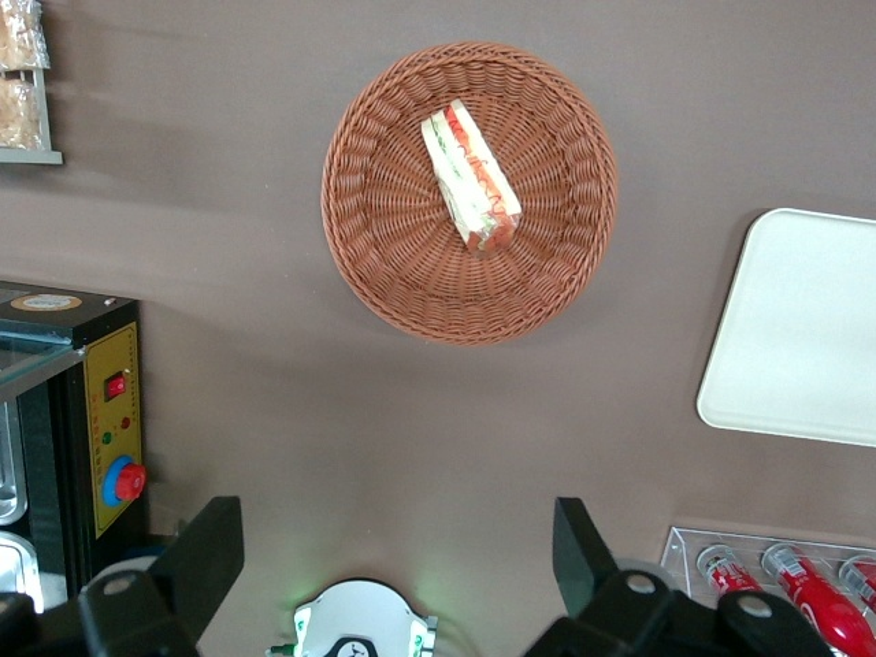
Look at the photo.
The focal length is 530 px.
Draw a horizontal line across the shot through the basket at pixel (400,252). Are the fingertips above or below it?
below
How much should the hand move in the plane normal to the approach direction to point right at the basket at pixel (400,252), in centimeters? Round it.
left 3 cm, up 7 cm
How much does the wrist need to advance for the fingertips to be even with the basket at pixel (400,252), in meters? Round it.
about 0.44 m
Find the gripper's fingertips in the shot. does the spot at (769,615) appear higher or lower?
lower
